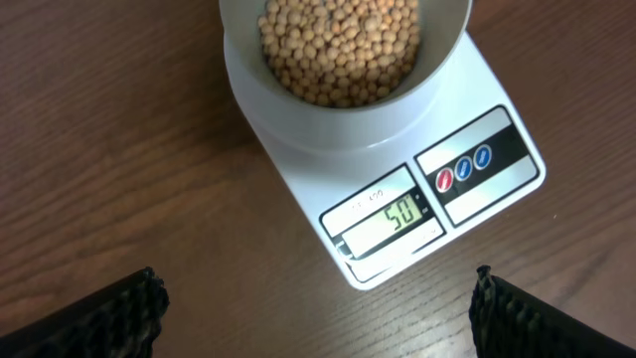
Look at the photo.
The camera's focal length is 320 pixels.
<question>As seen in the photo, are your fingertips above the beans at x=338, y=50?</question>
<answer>no</answer>
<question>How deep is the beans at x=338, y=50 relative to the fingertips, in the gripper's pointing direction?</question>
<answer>12.0 centimeters</answer>
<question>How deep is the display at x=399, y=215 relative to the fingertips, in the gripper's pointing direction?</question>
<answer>10.9 centimeters</answer>
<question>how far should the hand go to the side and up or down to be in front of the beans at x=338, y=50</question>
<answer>1.0 centimeters to the right, 5.8 centimeters up</answer>
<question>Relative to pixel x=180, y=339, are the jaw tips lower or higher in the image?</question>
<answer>higher</answer>
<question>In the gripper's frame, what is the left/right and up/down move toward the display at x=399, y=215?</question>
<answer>5.3 centimeters to the right, 4.2 centimeters down</answer>
